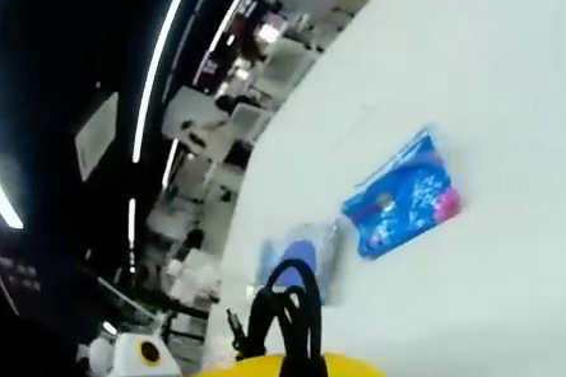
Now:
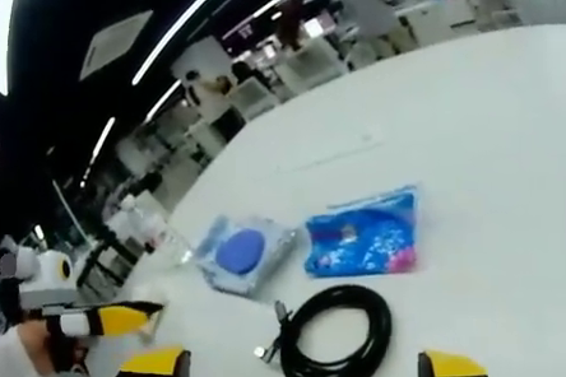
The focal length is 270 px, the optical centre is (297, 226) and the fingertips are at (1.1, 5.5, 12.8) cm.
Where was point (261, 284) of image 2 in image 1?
[327, 286]
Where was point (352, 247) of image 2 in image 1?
[394, 214]
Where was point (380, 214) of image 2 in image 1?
[407, 169]
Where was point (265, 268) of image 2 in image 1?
[324, 270]
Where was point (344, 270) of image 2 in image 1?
[397, 239]
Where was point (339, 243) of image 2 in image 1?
[381, 216]
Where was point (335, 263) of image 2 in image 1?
[386, 236]
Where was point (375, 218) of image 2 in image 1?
[403, 175]
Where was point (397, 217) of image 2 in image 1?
[423, 164]
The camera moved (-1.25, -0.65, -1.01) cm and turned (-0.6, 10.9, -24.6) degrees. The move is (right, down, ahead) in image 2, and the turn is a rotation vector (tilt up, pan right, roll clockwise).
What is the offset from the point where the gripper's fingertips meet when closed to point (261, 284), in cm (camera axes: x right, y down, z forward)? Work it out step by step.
Same point in image 1: (327, 286)
Lens distortion: too large to triangulate
Estimated depth ~ 33.5 cm
Right of the camera ~ -4.6 cm
Down from the camera ~ 7.3 cm
From the fingertips = (right, down, depth) - fingertips = (-4.6, 7.3, 33.5) - (1.1, 5.5, 12.8) = (-5.7, 1.8, 20.7) cm
Between the fingers? no
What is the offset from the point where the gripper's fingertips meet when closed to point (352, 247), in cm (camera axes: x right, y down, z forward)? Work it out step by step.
Same point in image 1: (394, 214)
Lens distortion: too large to triangulate
Estimated depth ~ 28.2 cm
Right of the camera = (x - centre x) * depth / focal length = (352 - 297) * 28.2 / 270 = 5.7 cm
Down from the camera = (y - centre y) * depth / focal length = (247 - 226) * 28.2 / 270 = 2.2 cm
From the fingertips = (right, down, depth) - fingertips = (5.7, 2.2, 28.2) - (1.1, 5.5, 12.8) = (4.6, -3.3, 15.4) cm
Between the fingers? no
